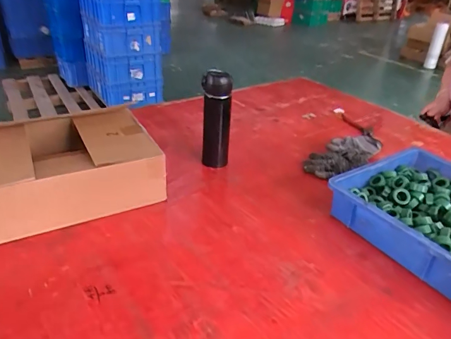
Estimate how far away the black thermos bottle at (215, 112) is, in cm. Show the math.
Opposite edges: (216, 69), (216, 167)
Real size: about 22.4 cm
Apparent size = 167 - 69 = 98 px
Focal length: about 380 px
Distance from the camera = focal length * real size / apparent size = 380 * 22.4 / 98 = 86.9 cm
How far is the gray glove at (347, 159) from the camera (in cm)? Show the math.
Opposite edges: (303, 170), (379, 140)
Real size: about 20.3 cm
Apparent size = sqrt((379 - 303)^2 + (170 - 140)^2) = 82 px
Distance from the camera = focal length * real size / apparent size = 380 * 20.3 / 82 = 94.1 cm
